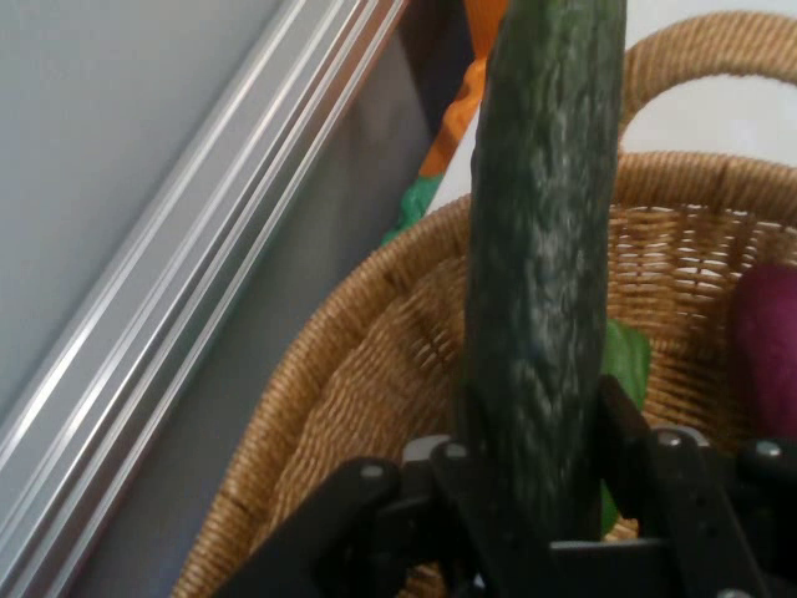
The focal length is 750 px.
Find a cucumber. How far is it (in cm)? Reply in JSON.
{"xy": [543, 167], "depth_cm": 15.4}
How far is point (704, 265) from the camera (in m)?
0.286
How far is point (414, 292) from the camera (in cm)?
28.9
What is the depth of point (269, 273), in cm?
67.2
